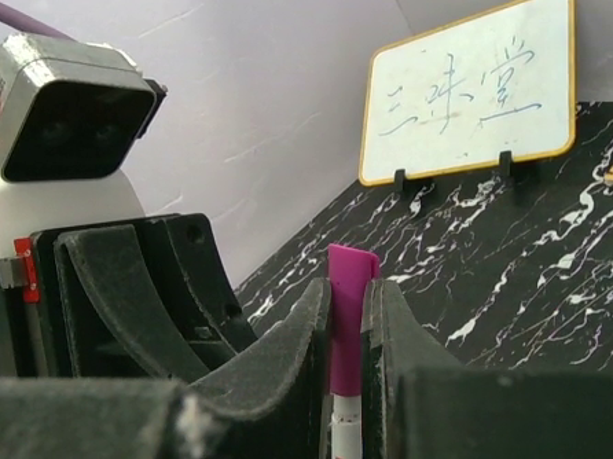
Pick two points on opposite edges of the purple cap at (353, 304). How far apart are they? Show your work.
True size ≈ 4.0 cm
Endpoints: (353, 249), (353, 395)
Apparent size = 395 - 249 = 146 px
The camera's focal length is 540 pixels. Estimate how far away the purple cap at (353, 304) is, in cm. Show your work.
Depth = focal length * true size / apparent size = 540 * 4.0 / 146 = 14.8 cm
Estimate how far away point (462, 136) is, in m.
0.656
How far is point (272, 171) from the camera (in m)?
0.789
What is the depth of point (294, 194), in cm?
81.5
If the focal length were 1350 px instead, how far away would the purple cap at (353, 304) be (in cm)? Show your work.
Depth = focal length * true size / apparent size = 1350 * 4.0 / 146 = 37.0 cm
